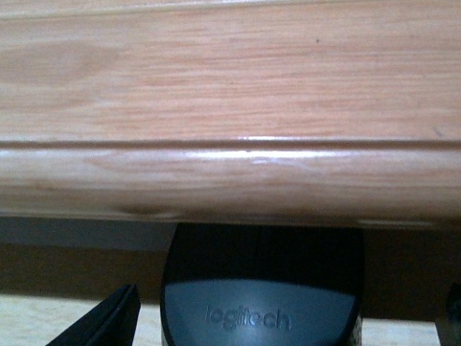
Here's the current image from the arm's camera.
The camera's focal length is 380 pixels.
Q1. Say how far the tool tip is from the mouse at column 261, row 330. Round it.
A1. about 1cm

